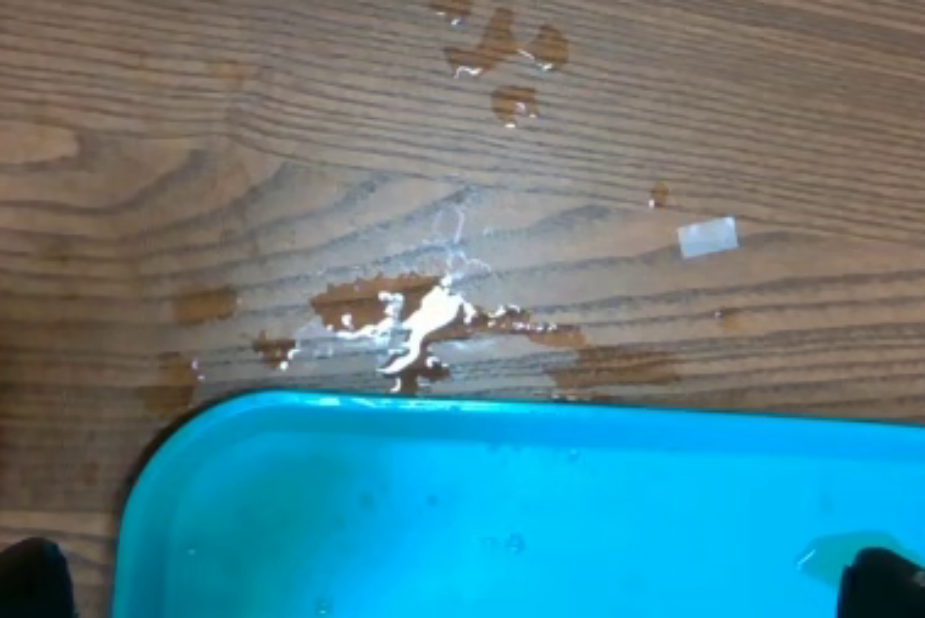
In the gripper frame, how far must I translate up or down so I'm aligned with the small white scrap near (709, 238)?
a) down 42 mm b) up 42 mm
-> a
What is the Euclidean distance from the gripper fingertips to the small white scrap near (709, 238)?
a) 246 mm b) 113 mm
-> a
